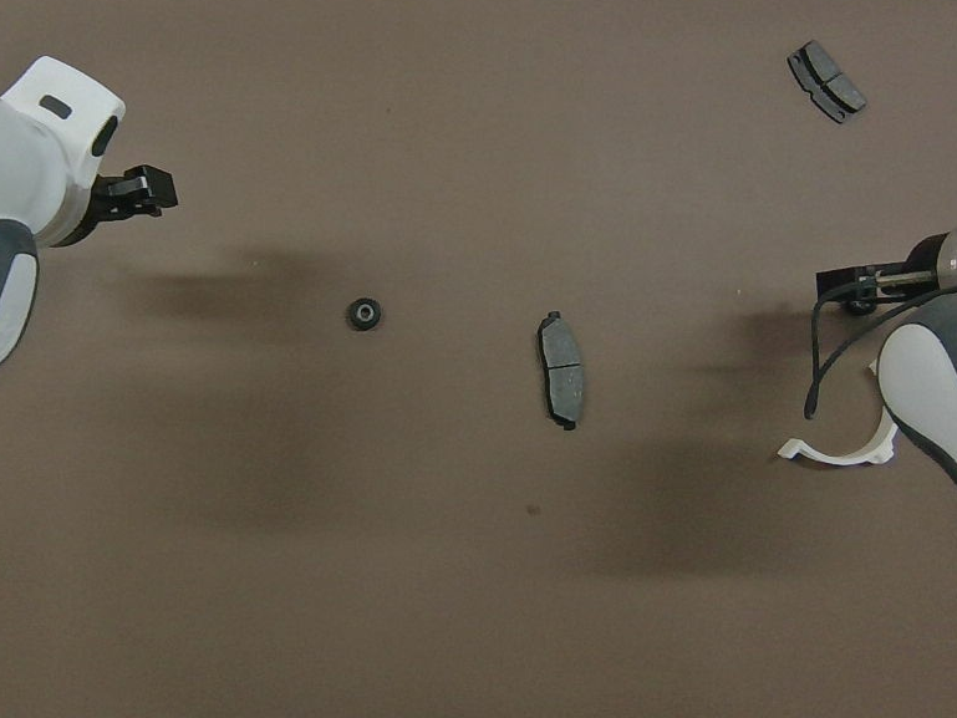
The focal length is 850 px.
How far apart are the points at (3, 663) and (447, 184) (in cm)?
64.0
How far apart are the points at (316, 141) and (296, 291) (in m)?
0.160
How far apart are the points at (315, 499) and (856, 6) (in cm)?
78.1
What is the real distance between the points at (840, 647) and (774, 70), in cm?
58.7
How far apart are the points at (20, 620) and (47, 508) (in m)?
0.106
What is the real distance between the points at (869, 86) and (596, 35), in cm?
29.1
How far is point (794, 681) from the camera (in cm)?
82.8
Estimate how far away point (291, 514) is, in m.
0.847
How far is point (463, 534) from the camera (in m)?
0.848
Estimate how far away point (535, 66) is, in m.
0.909
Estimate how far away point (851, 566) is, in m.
0.850
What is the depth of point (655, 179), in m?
0.893
